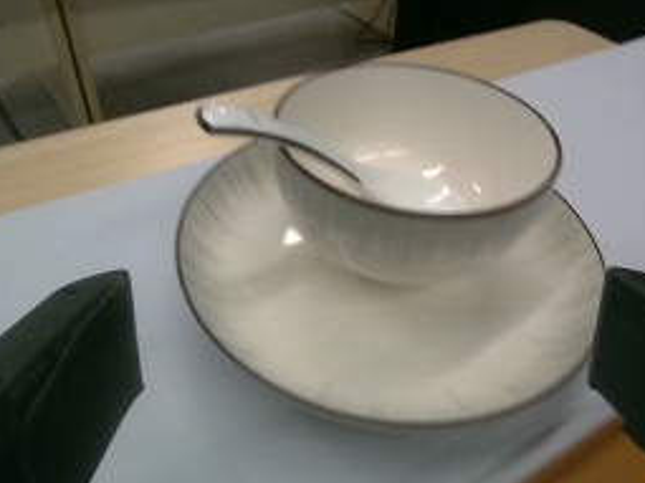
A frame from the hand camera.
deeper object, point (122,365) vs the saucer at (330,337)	the saucer at (330,337)
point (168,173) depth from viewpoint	30.6 centimeters
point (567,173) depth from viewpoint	33.1 centimeters
